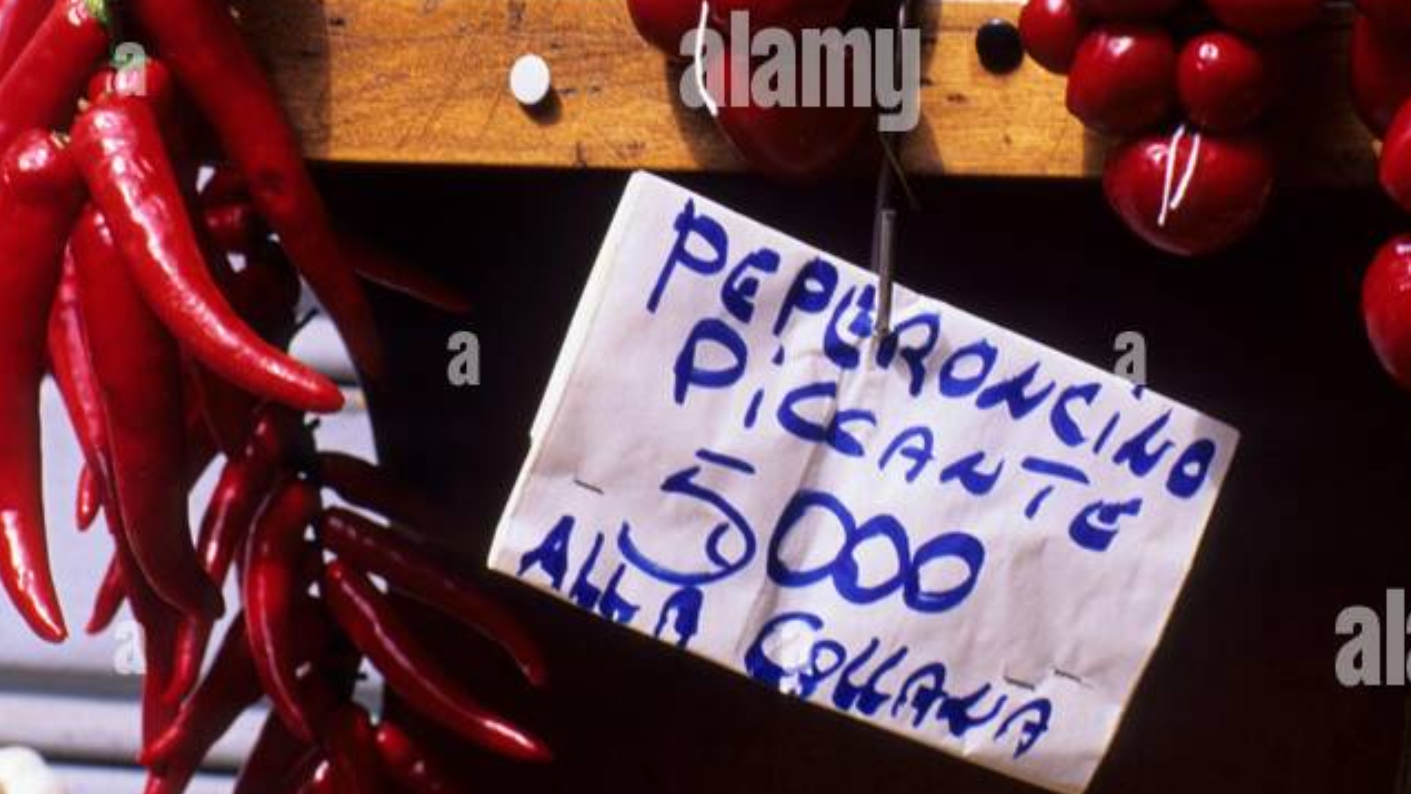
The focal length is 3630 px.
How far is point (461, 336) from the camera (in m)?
0.90
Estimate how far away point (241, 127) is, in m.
0.74
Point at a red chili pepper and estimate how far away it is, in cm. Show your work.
Location: (16, 363)
Endpoints: (23, 617), (29, 134)
Apparent span = sqrt((29 - 23)^2 + (617 - 134)^2) = 483 px
Physical span: about 10.0 cm
Depth = focal length * physical span / apparent span = 3630 * 10.0 / 483 = 75.2 cm
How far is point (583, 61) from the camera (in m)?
0.74
